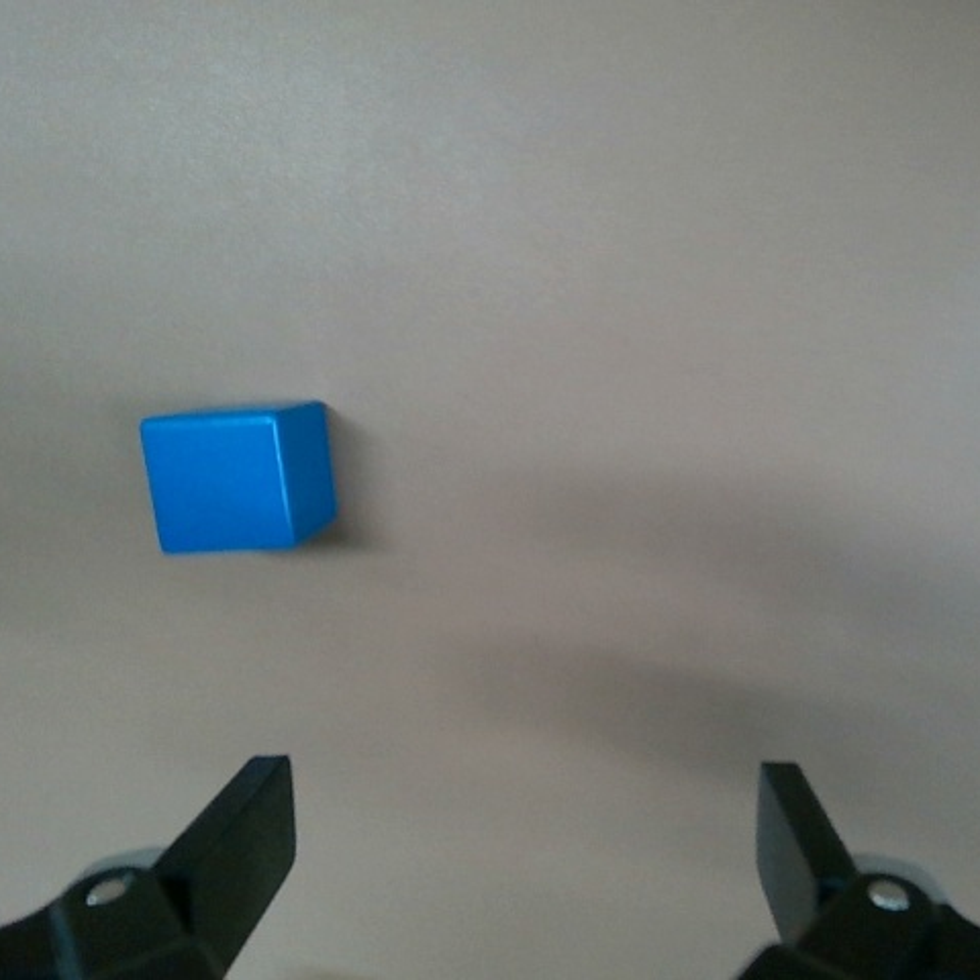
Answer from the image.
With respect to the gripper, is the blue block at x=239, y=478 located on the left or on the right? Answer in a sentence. The blue block at x=239, y=478 lies to the gripper's left.
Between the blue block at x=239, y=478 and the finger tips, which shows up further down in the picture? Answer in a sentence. The finger tips are further down in the picture.
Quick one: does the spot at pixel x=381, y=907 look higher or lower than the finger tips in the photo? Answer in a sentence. In the photo, the spot at pixel x=381, y=907 appears lower than the finger tips.
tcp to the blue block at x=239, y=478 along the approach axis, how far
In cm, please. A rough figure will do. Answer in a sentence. Projected onto the approach axis, the distance from the fingertips to the blue block at x=239, y=478 comes to 11 cm.
